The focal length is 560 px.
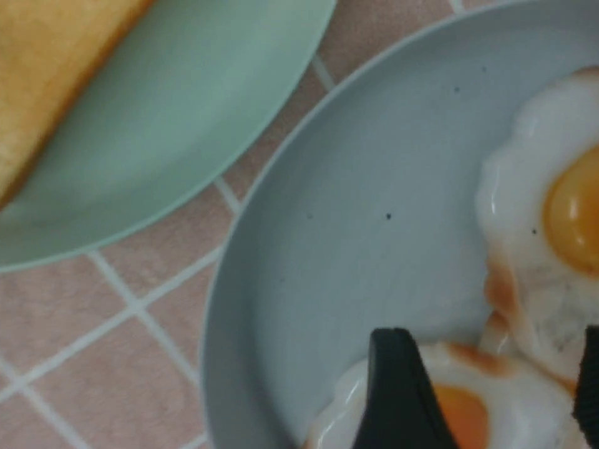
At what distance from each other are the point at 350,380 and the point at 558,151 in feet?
0.320

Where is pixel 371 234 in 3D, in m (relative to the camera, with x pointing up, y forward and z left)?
(-0.003, 0.177, -0.022)

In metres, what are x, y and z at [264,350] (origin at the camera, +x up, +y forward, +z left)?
(-0.040, 0.176, 0.011)

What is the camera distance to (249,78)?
149 mm

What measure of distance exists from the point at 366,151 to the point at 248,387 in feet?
0.263

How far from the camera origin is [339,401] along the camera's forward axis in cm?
17.9

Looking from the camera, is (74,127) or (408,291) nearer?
(74,127)

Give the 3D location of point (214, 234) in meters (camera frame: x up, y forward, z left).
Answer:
(-0.003, 0.168, 0.026)

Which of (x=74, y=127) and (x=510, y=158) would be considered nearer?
(x=74, y=127)

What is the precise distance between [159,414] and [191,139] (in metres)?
0.089

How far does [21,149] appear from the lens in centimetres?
13.3

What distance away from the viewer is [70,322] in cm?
16.5

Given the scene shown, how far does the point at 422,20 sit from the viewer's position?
6.28 inches

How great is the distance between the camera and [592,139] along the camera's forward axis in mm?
185

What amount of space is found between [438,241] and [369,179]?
3.1 cm

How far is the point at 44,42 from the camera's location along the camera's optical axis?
0.426 ft

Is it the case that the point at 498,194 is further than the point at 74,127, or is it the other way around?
the point at 498,194

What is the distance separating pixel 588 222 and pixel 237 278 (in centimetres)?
11.0

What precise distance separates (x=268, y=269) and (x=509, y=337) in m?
0.080

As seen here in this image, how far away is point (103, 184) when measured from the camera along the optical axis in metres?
0.149

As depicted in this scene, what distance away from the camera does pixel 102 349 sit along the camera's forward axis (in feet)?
0.553
